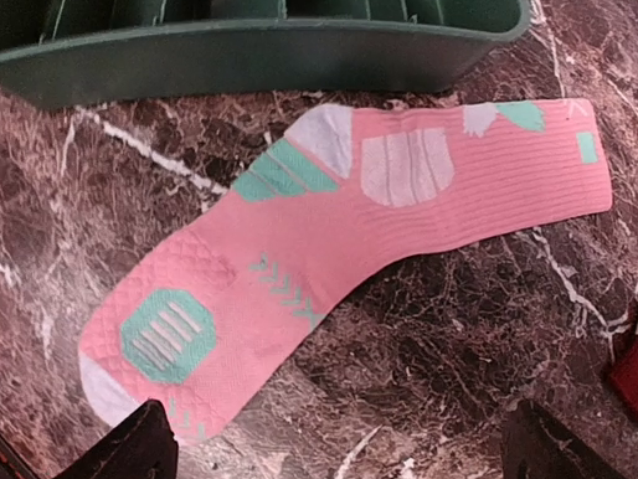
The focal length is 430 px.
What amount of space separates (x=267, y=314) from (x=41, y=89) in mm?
179

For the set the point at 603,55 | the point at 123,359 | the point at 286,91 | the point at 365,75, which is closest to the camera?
the point at 123,359

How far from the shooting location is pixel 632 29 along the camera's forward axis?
0.290 m

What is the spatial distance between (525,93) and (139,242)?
0.271 metres

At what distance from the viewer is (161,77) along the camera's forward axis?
0.203 m

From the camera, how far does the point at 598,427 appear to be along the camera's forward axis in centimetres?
23.9

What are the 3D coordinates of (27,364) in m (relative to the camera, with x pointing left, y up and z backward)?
(0.178, -0.076, -0.210)

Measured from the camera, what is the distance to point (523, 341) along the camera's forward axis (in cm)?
24.1

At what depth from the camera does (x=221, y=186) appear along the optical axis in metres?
0.236

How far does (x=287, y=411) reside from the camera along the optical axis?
223 millimetres

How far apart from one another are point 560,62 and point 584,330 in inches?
7.92

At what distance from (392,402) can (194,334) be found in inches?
4.61

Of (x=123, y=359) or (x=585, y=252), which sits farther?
(x=585, y=252)

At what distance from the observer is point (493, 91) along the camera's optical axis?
0.261m

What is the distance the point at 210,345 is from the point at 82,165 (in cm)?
13.3

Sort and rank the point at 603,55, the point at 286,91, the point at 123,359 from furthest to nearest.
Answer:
1. the point at 603,55
2. the point at 286,91
3. the point at 123,359

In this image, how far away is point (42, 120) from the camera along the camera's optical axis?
0.230 m

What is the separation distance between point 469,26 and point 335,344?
0.206m

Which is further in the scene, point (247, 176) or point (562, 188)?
point (562, 188)

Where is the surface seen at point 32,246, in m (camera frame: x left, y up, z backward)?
(0.175, -0.004, -0.220)

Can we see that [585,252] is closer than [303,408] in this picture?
No

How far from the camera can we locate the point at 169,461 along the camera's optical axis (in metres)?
0.091

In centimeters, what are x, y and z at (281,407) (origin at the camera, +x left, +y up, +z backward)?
(2.1, -9.3, -22.3)
